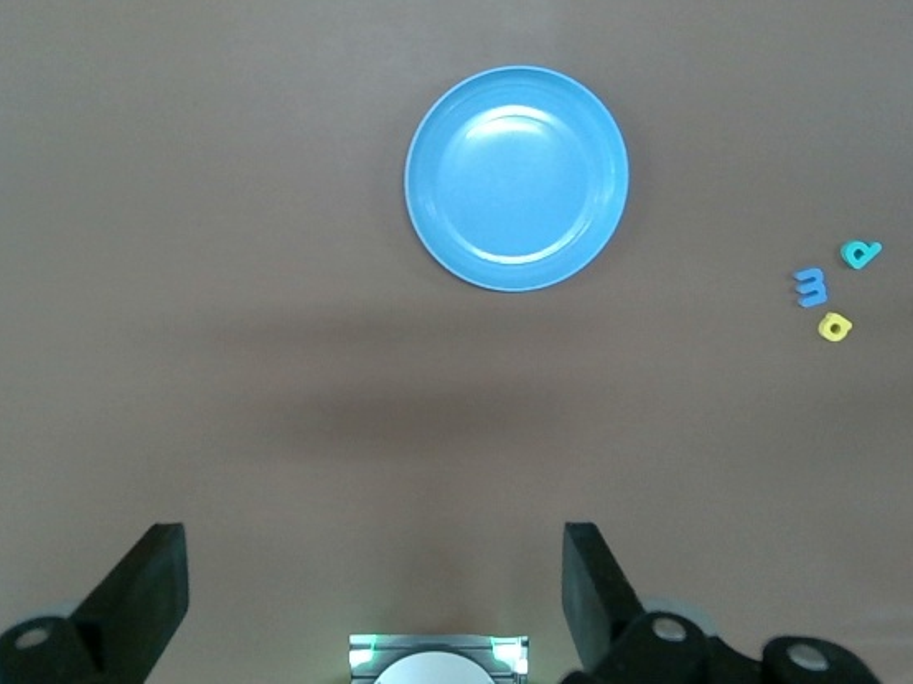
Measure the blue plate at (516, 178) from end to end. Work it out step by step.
True size: about 20.0 cm
Opposite edges: (404, 179), (630, 179)
Apparent size = 630 - 404 = 226 px
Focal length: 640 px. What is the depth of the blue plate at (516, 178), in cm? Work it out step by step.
Depth = focal length * true size / apparent size = 640 * 20.0 / 226 = 56.6 cm
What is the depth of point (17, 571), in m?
0.665
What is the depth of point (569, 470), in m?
0.649
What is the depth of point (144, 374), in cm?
62.4
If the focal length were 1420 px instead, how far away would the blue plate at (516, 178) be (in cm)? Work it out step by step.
Depth = focal length * true size / apparent size = 1420 * 20.0 / 226 = 125.7 cm
